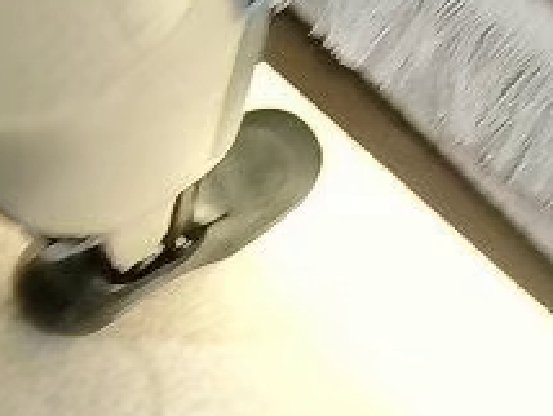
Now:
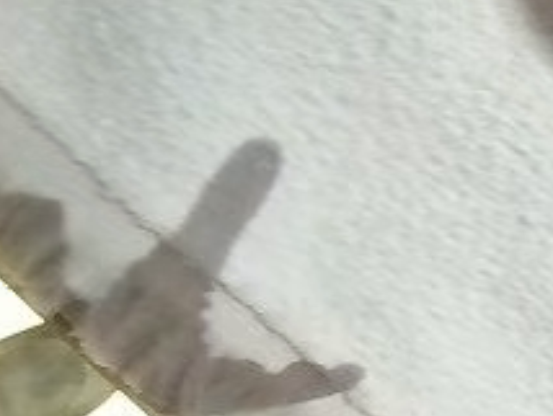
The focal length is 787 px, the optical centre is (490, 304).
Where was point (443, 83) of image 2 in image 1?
out of view
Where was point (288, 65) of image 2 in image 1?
out of view
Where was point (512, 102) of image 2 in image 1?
out of view
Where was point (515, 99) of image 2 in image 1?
out of view
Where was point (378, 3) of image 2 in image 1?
out of view
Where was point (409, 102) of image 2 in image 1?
out of view
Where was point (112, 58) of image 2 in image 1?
out of view
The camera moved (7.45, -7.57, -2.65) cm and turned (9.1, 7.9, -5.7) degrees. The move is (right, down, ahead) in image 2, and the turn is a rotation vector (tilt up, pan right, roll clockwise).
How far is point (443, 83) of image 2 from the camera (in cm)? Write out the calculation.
In image 1: out of view, so can't triangulate
Depth by eye ≈ 28.1 cm
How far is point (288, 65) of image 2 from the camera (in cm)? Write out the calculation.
In image 1: out of view, so can't triangulate
Depth by eye ≈ 28.0 cm
